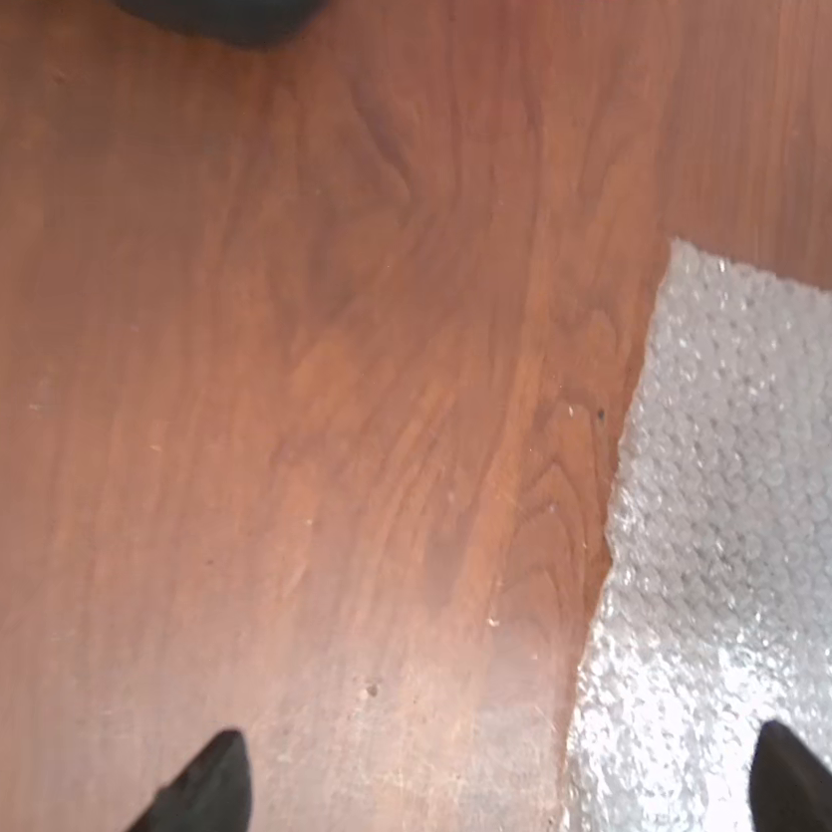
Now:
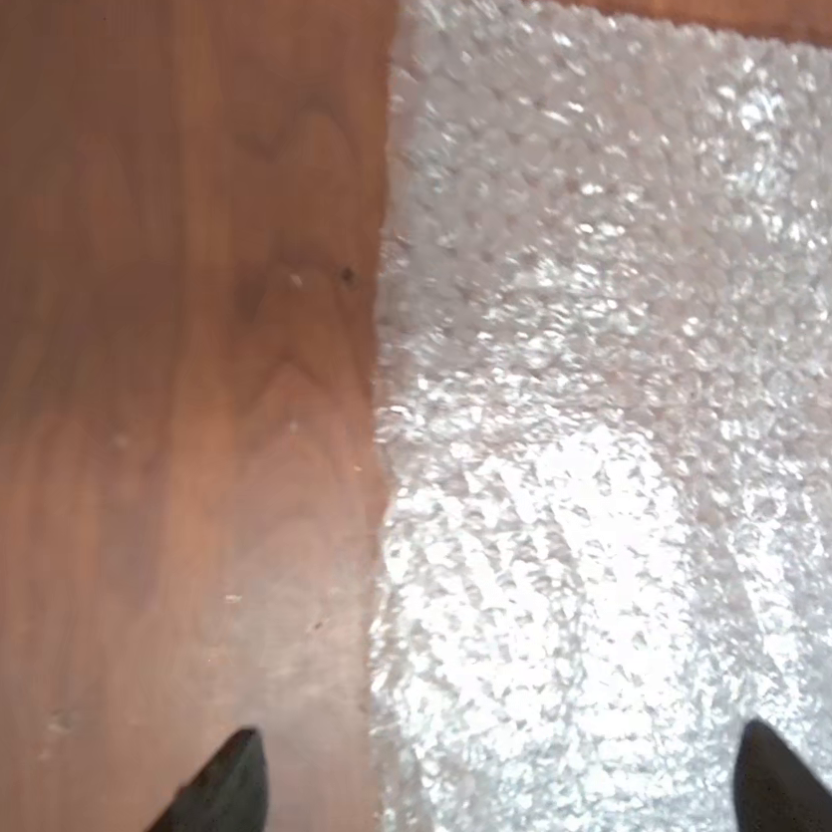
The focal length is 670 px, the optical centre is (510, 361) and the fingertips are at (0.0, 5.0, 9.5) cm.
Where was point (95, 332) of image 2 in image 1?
[452, 422]
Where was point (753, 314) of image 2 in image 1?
out of view
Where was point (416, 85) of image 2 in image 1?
[665, 303]
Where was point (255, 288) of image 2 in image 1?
[546, 412]
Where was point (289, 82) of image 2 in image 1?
[588, 291]
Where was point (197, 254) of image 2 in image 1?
[518, 385]
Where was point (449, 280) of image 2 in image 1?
[664, 427]
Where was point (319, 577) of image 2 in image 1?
[548, 620]
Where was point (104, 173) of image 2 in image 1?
[478, 327]
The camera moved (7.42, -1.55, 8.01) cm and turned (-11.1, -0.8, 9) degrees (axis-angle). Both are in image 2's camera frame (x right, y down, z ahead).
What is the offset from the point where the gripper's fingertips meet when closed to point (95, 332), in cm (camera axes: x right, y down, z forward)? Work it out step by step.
Same point in image 1: (452, 422)
Lens distortion: small
Corrected for the turn = (452, 422) rotated by (11.1, 0.8, -9) degrees = (461, 300)
Parallax in x = 461 - 95 = 366 px
Pixels from centre = 461 - 510 = -49 px
Depth = (focal length * move right - pixels from centre * move ahead) / parallax = (670 * 7.42 - (-49) * 8.01) / 366 = (4971.4 - (-392.49)) / 366 = 5363.89 / 366 = 14.7 cm
Right of the camera = (x - centre x) * depth / focal length = (95 - 510) * 14.7 / 670 = -9.1 cm
Down from the camera = (y - centre y) * depth / focal length = (332 - 361) * 14.7 / 670 = -0.6 cm
From the fingertips = (right, down, depth) - fingertips = (-9.1, -0.6, 14.7) - (0.0, 5.0, 9.5) = (-9.1, -5.6, 5.2) cm
Is that point where the fingertips would close? no
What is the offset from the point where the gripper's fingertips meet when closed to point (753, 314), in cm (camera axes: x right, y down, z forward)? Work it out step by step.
Same point in image 1: out of view, so can't triangulate
Depth ~ 19.3 cm
Right of the camera = (x - centre x) * depth / focal length = (753 - 510) * 19.3 / 670 = 7.0 cm
Down from the camera = (y - centre y) * depth / focal length = (314 - 361) * 19.3 / 670 = -1.4 cm
From the fingertips = (right, down, depth) - fingertips = (7.0, -1.4, 19.3) - (0.0, 5.0, 9.5) = (7.0, -6.4, 9.8) cm
Is that point where the fingertips would close? no
